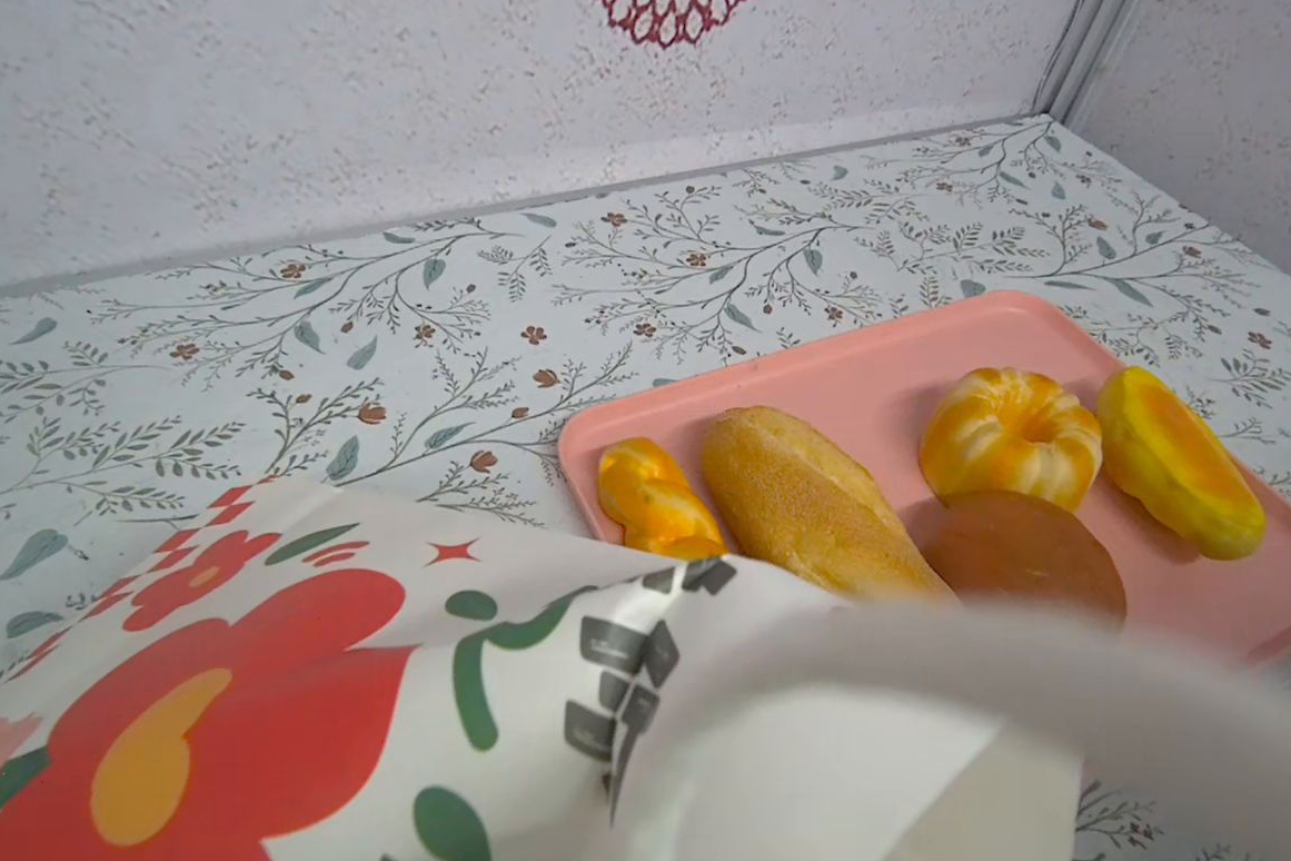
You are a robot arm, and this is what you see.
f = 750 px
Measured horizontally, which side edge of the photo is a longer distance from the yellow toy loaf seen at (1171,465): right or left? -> left
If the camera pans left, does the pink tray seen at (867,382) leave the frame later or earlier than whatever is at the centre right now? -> earlier
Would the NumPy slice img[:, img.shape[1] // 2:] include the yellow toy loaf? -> yes
